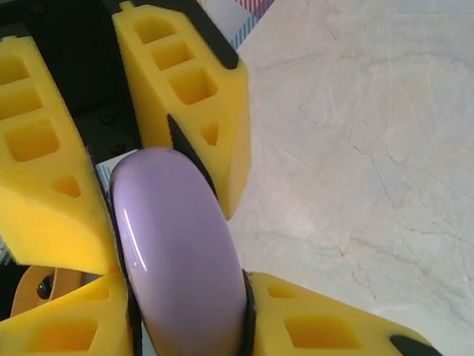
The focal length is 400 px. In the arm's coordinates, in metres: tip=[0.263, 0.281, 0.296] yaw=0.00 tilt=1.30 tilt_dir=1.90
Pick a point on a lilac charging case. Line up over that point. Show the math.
Lilac charging case: pixel (173, 256)
Spot straight below the gripper: (189, 295)
Offset right in the image ≈ 0.021 m, after correcting for the viewing angle (in raw pixels, the point is left of the landing spot)
Offset up in the image ≈ -0.004 m
Image right, in the arm's axes = (cos(yaw), sin(yaw)) = (cos(0.00), sin(0.00)) = (1.000, 0.000)
Image up, in the arm's axes = (-sin(yaw), cos(yaw)) = (0.000, 1.000)
Move = offset right × image right + offset up × image up = 0.021 × (1.000, 0.000) + (-0.004) × (0.000, 1.000) = (0.021, -0.004) m
Target = tip + move = (0.263, 0.281) + (0.021, -0.004) = (0.284, 0.277) m
Length of the move = √(0.021² + (-0.004)²) = 0.021 m
Lined up already (within 0.02 m)? 0.021 ≥ 0.02, so no
